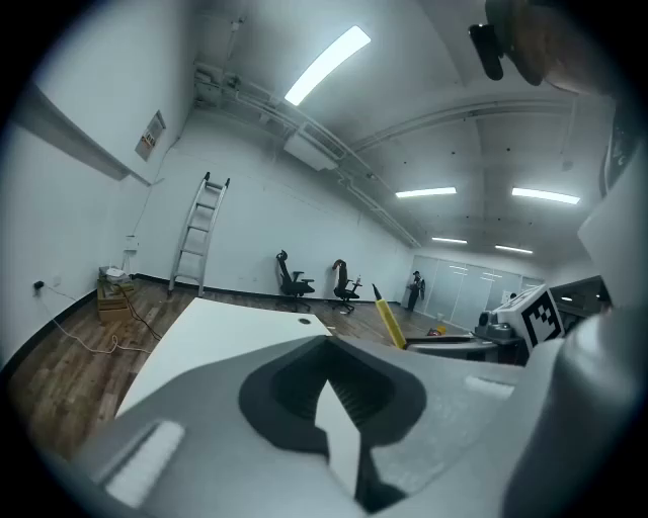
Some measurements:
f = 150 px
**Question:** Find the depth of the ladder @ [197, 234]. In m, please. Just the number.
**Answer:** 2.06

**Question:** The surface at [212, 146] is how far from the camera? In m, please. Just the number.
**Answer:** 1.97

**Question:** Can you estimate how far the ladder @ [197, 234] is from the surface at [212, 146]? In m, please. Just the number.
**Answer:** 1.61

